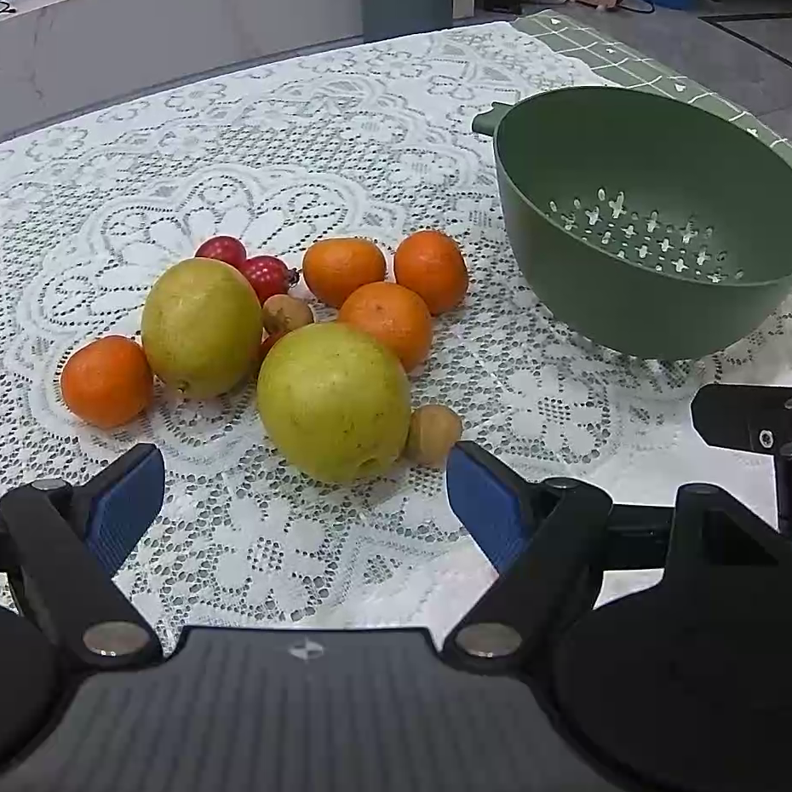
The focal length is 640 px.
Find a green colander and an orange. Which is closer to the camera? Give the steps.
Green colander: at (663, 232), depth ~ 38.3 cm
Orange: at (388, 312), depth ~ 30.3 cm
Depths: 30.3 < 38.3
Closer: orange
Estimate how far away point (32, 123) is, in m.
1.519
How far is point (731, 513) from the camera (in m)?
0.078
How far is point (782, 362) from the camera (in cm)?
29.5
